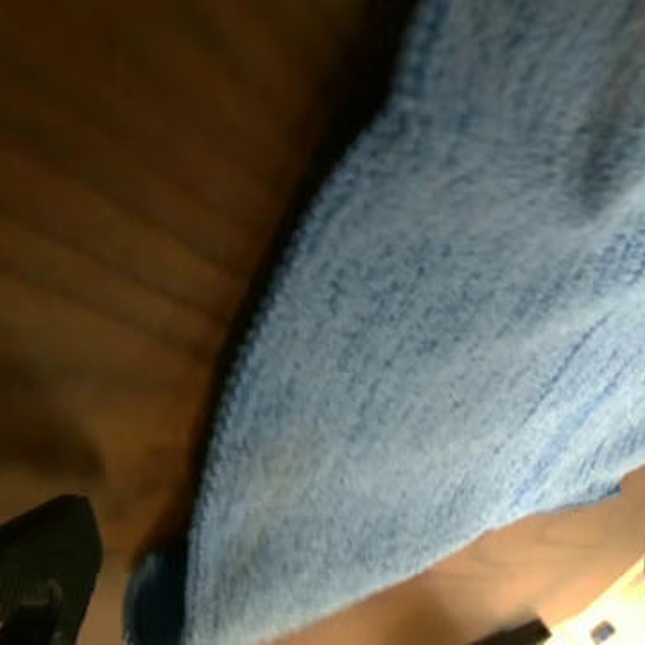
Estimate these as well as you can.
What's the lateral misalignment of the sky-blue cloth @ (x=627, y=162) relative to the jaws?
It's 5.6 cm to the right.
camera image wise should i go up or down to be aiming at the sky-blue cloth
Direction: up.
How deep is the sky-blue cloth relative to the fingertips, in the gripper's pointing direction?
Roughly 5.5 cm ahead of the tips.
